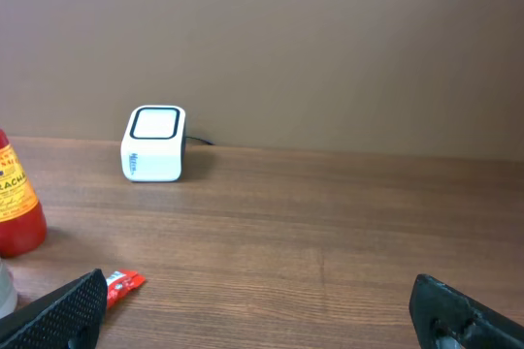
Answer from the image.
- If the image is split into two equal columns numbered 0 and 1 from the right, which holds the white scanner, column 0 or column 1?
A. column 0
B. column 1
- B
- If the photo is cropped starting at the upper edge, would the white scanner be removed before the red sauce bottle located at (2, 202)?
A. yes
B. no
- A
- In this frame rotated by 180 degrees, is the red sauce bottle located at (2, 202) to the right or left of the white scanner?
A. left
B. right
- B
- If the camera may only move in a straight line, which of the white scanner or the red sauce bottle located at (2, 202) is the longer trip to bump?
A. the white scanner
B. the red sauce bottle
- A
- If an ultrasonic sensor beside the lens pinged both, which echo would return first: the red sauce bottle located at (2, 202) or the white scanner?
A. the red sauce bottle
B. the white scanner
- A
